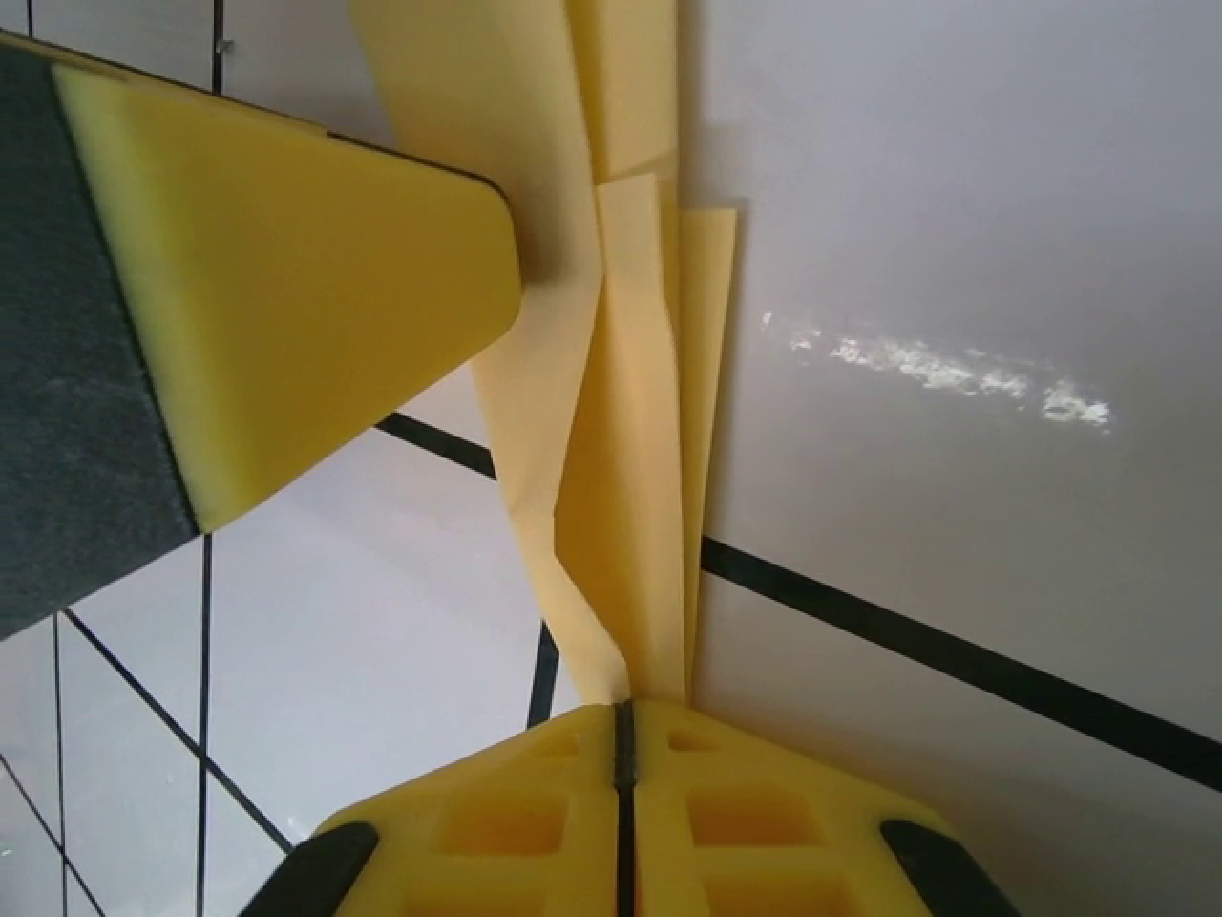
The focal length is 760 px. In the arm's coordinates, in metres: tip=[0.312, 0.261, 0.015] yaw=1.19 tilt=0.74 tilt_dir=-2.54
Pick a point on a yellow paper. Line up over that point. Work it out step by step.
Yellow paper: pixel (621, 491)
Where the gripper would land: (649, 731)
Offset right in the picture ≈ 0.000 m
Offset up in the picture ≈ 0.031 m
Picture right, in the arm's axes = (cos(yaw), sin(yaw)) = (cos(1.19), sin(1.19)) = (0.372, 0.928)
Picture up, in the arm's axes = (-sin(yaw), cos(yaw)) = (-0.928, 0.372)
Move = offset right · picture right + offset up · picture up = 0.000 · (0.372, 0.928) + 0.031 · (-0.928, 0.372) = (-0.029, 0.012) m
New position = tip + move = (0.312, 0.261) + (-0.029, 0.012) = (0.283, 0.273) m
Distance to move = √((-0.029)² + 0.012²) = 0.031 m
Lined up before the move (within 0.02 m)? 0.031 ≥ 0.02, so no
